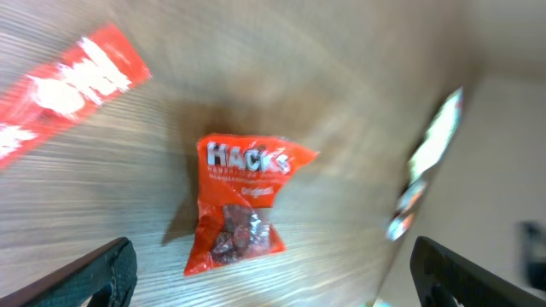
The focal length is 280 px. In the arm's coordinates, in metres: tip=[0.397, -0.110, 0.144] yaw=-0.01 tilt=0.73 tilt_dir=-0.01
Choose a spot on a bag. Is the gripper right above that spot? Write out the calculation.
Bag: pixel (243, 200)
Going straight down, the gripper lands at: (129, 128)
Error right in the picture: about 0.064 m
Error up in the picture: about -0.067 m
Picture right, in the arm's axes = (cos(yaw), sin(yaw)) = (cos(-0.01), sin(-0.01)) = (1.000, -0.010)
Picture up, in the arm's axes = (-sin(yaw), cos(yaw)) = (0.010, 1.000)
Move = error right * picture right + error up * picture up = 0.064 * (1.000, -0.010) + (-0.067) * (0.010, 1.000) = (0.063, -0.068) m
Target = tip + move = (0.397, -0.110) + (0.063, -0.068) = (0.460, -0.178) m
Distance to move = sqrt(0.063^2 + (-0.068)^2) = 0.093 m
Lined up (within 0.02 m)? 0.093 >= 0.02, so no
